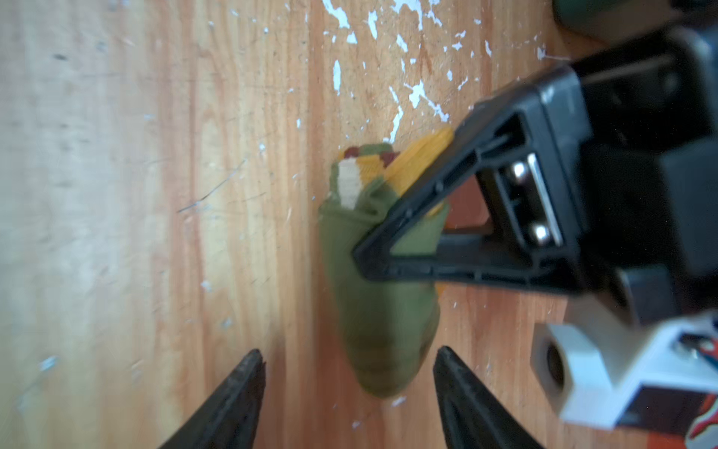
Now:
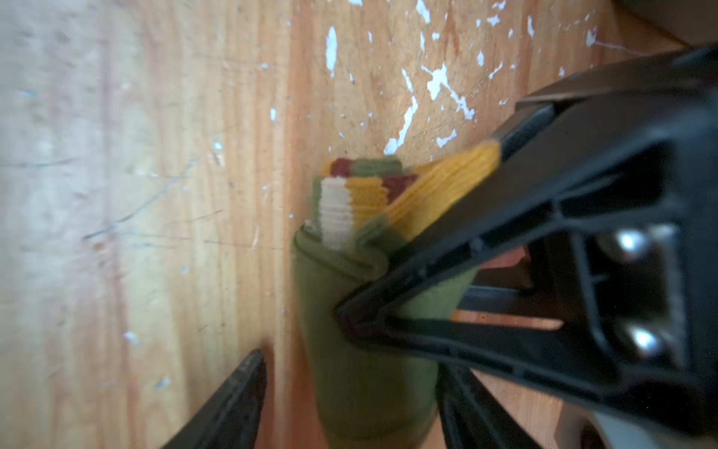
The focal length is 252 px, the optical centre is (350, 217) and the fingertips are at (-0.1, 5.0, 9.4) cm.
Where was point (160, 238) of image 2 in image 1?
[225, 212]
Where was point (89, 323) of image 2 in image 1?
[179, 274]
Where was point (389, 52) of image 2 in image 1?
[379, 75]
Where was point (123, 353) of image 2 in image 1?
[201, 297]
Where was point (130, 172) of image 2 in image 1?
[206, 166]
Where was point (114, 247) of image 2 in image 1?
[196, 218]
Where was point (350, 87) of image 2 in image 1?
[352, 102]
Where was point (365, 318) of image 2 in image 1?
[374, 255]
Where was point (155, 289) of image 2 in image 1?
[221, 250]
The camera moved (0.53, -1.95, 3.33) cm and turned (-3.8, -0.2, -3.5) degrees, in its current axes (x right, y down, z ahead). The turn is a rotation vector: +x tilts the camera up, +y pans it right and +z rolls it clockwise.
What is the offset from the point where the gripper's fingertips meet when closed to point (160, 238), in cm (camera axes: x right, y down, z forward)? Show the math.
Match in image 1: (225, 212)
Lens distortion: small
Corrected for the turn = (225, 212) rotated by (3.8, 0.2, 3.5) degrees = (227, 188)
Disparity in x = 227 − 160 = 67 px
Pixels from centre = 227 − 350 = -123 px
Depth = (focal length × move right − pixels from centre × move ahead) ÷ disparity = (252 × 0.53 − (-123) × 3.33) ÷ 67 = (133.56 − (-409.59)) ÷ 67 = 543.15 ÷ 67 = 8.1 cm
Right of the camera = (x − centre x) × depth ÷ focal length = (160 − 350) × 8.1 ÷ 252 = -6.1 cm
Down from the camera = (y − centre y) × depth ÷ focal length = (238 − 217) × 8.1 ÷ 252 = 0.7 cm
Offset = (right, down, depth) − fingertips = (-6.1, 0.7, 8.1) − (-0.1, 5.0, 9.4) = (-6.0, -4.3, -1.3) cm
If I closed now, would that point be between the fingertips? no
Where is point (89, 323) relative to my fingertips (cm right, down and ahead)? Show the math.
Match in image 1: (179, 274)
Lens distortion: small
Corrected for the turn = (179, 274) rotated by (3.8, 0.2, 3.5) degrees = (180, 246)
Disparity in x = 180 − 89 = 91 px
Pixels from centre = 180 − 350 = -170 px
Depth = (focal length × move right − pixels from centre × move ahead) ÷ disparity = (252 × 0.53 − (-170) × 3.33) ÷ 91 = (133.56 − (-566.1)) ÷ 91 = 699.66 ÷ 91 = 7.7 cm
Right of the camera = (x − centre x) × depth ÷ focal length = (89 − 350) × 7.7 ÷ 252 = -8.0 cm
Down from the camera = (y − centre y) × depth ÷ focal length = (323 − 217) × 7.7 ÷ 252 = 3.2 cm
Offset = (right, down, depth) − fingertips = (-8.0, 3.2, 7.7) − (-0.1, 5.0, 9.4) = (-7.9, -1.8, -1.7) cm
If I closed now, would that point be between the fingertips? no
